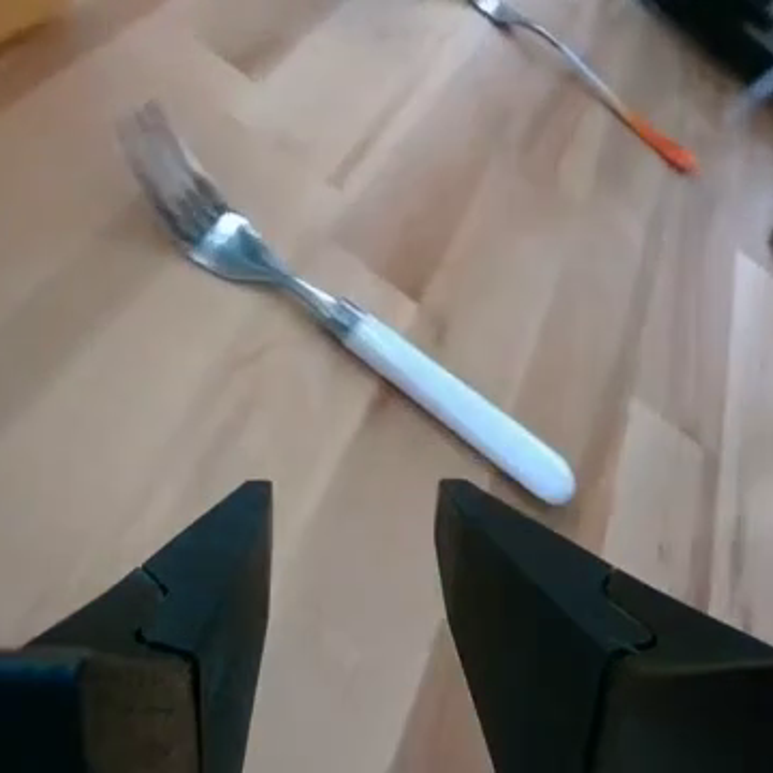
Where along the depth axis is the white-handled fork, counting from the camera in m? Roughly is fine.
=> 0.21m
